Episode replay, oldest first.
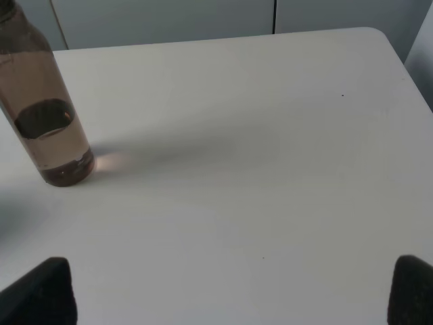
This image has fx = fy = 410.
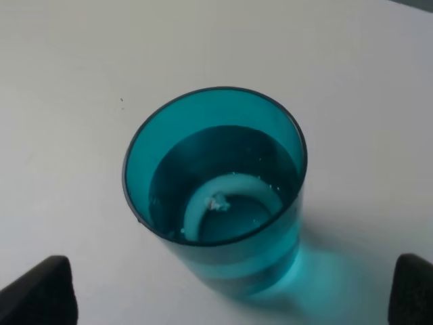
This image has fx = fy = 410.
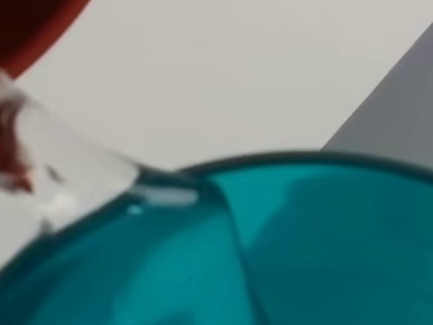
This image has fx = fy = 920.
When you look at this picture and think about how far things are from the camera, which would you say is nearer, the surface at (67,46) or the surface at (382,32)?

the surface at (67,46)

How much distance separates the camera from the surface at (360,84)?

38.8 cm

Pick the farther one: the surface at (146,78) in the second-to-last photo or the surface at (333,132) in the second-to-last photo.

the surface at (146,78) in the second-to-last photo

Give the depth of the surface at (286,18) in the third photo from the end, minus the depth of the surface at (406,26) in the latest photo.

34.3 cm

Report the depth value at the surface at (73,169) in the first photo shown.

45.0 cm

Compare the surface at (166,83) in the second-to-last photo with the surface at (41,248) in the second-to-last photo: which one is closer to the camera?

the surface at (41,248) in the second-to-last photo

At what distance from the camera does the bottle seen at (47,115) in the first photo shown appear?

38.6 cm

